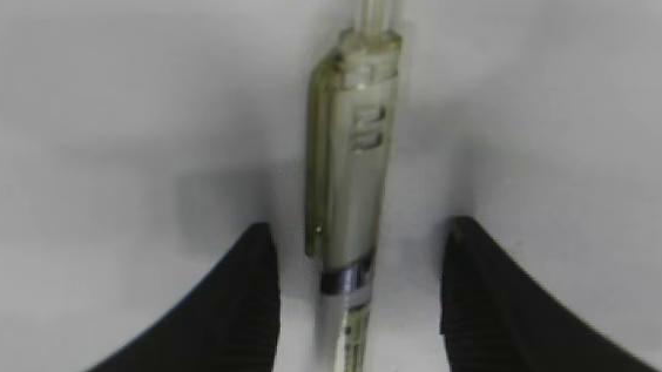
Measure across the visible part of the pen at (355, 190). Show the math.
Physical size ≈ 1.5 cm
Opposite edges: (306, 184), (383, 194)
Size in pixels = √((383 - 306)² + (194 - 184)²) = 78 px
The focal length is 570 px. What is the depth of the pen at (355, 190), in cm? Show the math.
Distance from the camera = focal length × physical size / size in pixels = 570 × 1.5 / 78 = 11.0 cm
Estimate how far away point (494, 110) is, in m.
0.104
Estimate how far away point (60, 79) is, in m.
0.108
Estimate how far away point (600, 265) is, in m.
0.116
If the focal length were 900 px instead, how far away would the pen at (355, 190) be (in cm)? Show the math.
Distance from the camera = focal length × physical size / size in pixels = 900 × 1.5 / 78 = 17.3 cm
